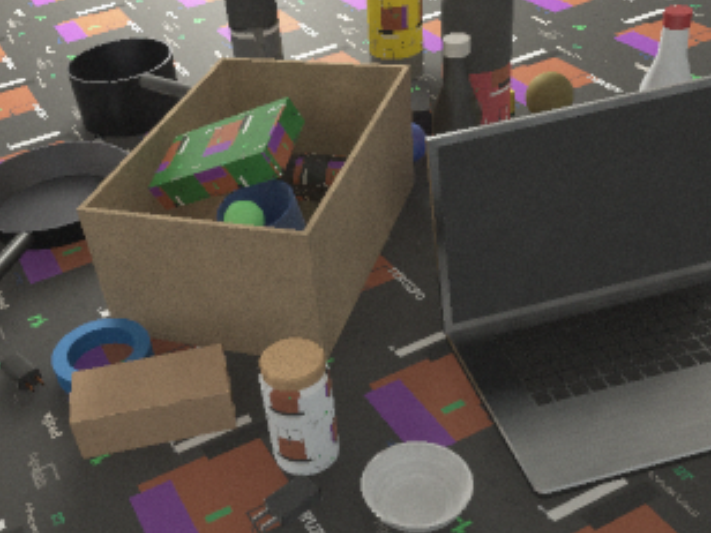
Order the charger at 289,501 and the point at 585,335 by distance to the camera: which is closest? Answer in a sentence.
For the charger at 289,501 versus the point at 585,335, closer to the camera is the charger at 289,501.

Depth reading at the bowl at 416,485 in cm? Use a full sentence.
The distance from the camera to the bowl at 416,485 comes out to 83.1 centimetres.

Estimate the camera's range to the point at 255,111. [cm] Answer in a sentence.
The point at 255,111 appears at a camera distance of 103.3 centimetres.

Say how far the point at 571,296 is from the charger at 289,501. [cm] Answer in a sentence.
A straight line from the point at 571,296 to the charger at 289,501 would be 40.0 centimetres long.

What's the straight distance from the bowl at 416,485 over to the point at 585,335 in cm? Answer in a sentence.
The bowl at 416,485 and the point at 585,335 sit about 26.2 centimetres from each other.

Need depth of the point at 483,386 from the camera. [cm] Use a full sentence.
The distance from the camera to the point at 483,386 comes out to 91.9 centimetres.

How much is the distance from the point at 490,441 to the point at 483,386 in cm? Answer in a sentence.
Between the point at 490,441 and the point at 483,386, the distance is 6.5 centimetres.

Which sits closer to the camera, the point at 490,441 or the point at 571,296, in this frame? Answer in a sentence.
In the depth comparison of the point at 490,441 and the point at 571,296, the closer one is the point at 490,441.

